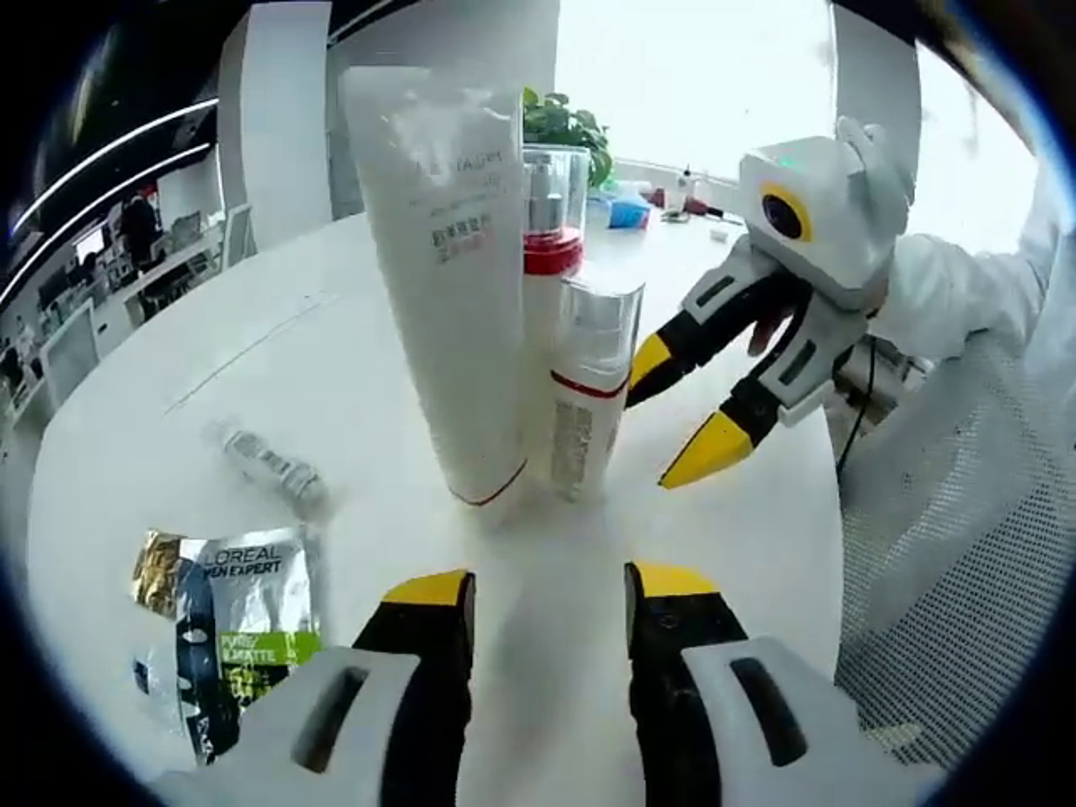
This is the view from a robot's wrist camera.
Suppose one were moved onto the camera's line of sight to the other, both keeping their distances. Which of the small white bottle at (596, 343) or the tube at (434, 143) would do the blocking?
=> the tube
The gripper is over the tube at (434, 143) and must go to the small white bottle at (596, 343). Which way across the image should it move, left or right?
=> right
Which sideways nudge to the tube at (434, 143) is the risky one with the small white bottle at (596, 343) nearby, right or left from the camera's view?
=> right
To crop the small white bottle at (596, 343) out of the photo while keeping the tube at (434, 143), which edge should you trim from: top or bottom?
=> bottom
